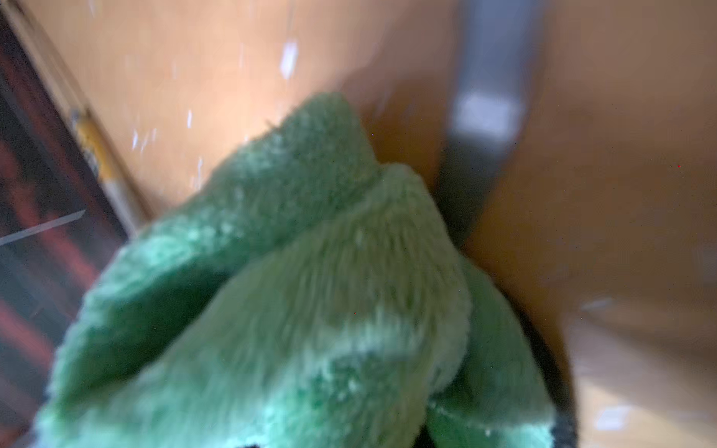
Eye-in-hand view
the surface at [196, 127] distance to camera (mm):
159
lens-to-surface at [83, 89] distance (mm):
281
spatial distance the surface at [597, 364] to the surface at [196, 127] (mm):
208
true distance the surface at [83, 89] to the surface at [318, 88] (mm):
353
measured distance the surface at [398, 93] to the surface at [212, 158] (mm):
138
the surface at [525, 317] camera depth (mm):
78
more distant of the surface at [212, 158] / the surface at [318, 88]:
surface at [212, 158]
camera-to-surface at [597, 364] distance (mm):
70
